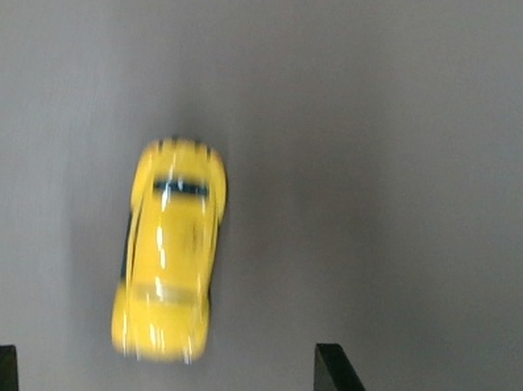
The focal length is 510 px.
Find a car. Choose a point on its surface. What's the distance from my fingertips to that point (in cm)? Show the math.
Where the fingertips would meet: pixel (167, 355), depth ≈ 16.4 cm
Car: pixel (178, 192), depth ≈ 22.8 cm
Ahead = object depth - fingertip depth = 22.8 - 16.4 = 6.4 cm
Right of the fingertips ≈ 0.1 cm
Down from the fingertips ≈ -4.9 cm
Total distance = √(ahead² + right² + down²) = √(6.4² + 0.1² + (-4.9)²) = 8.1 cm
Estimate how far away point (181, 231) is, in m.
0.23
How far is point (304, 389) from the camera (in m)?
0.27
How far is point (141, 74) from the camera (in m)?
0.26
